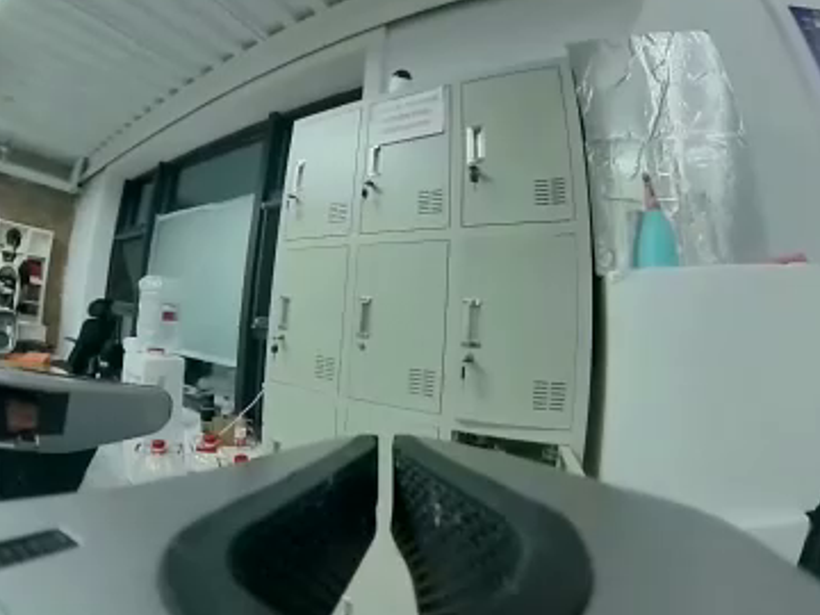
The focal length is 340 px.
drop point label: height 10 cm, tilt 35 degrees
the depth at the lockers @ (436, 292) (mm)? Number only. 775
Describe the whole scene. A gripper with dark fingertips points toward a set of pale lockers with handles and keys. On the left are dark-framed windows, a water dispenser and some clear containers with red caps. On the right, a teal bottle with a pointed tip stands on a white surface in front of shiny foil on the wall.
length the lockers @ (436, 292) please
Use mm. Number only. 393
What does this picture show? It shows a gripper's view of a room with a tall bank of pale lockers against the wall.
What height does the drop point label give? 10 cm
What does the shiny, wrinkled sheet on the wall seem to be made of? It seems to be made of metallic foil.
